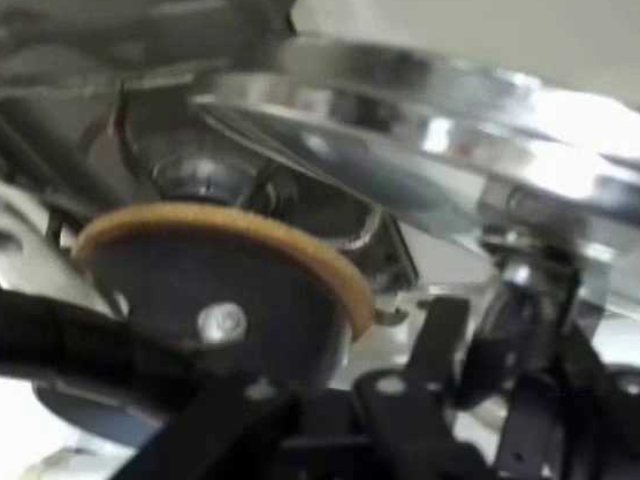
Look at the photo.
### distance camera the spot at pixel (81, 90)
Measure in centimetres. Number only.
43

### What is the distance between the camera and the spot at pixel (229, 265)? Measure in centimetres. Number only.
42

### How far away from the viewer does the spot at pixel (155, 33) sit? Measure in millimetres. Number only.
405

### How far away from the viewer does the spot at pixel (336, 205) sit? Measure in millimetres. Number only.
492

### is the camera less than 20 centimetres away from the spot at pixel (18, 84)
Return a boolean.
False

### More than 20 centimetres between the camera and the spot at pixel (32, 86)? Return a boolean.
True

